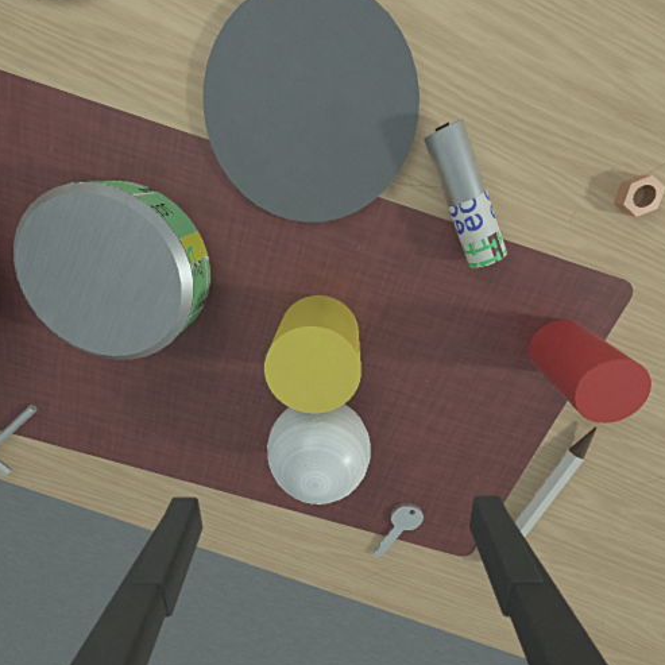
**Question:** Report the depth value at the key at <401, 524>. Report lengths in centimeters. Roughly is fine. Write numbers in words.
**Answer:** twenty-eight centimetres

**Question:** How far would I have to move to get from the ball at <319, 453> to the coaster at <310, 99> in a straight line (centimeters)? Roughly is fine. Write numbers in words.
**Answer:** seventeen centimetres

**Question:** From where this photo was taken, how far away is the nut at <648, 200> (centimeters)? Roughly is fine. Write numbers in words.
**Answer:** twenty centimetres

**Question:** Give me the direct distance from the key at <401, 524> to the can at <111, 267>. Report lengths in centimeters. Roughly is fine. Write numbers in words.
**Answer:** twenty-four centimetres

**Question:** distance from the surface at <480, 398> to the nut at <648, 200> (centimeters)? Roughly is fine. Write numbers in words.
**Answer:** thirteen centimetres

